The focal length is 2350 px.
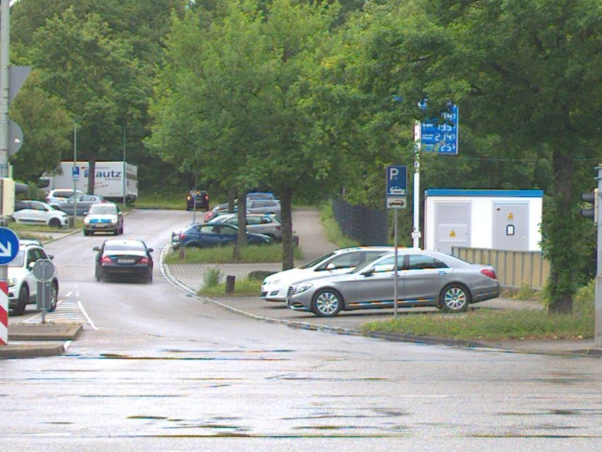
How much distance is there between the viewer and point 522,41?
139 ft

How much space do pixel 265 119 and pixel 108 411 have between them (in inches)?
1793

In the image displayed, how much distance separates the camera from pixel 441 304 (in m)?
47.6

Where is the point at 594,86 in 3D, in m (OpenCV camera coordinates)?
(5.44, -2.55, 43.45)

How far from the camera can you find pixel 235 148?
67.9 m

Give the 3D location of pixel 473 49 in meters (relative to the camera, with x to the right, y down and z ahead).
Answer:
(3.10, -3.13, 42.09)

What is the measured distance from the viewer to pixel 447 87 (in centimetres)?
4592

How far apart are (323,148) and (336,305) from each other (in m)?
12.1

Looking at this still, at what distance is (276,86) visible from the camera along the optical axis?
221ft

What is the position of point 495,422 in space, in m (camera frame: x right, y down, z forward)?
(1.84, 1.85, 22.22)

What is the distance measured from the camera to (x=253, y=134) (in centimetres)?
7194

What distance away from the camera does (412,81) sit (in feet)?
142

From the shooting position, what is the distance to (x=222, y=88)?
68.2 m

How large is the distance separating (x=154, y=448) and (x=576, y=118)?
88.3 ft

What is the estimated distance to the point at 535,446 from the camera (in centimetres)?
1932
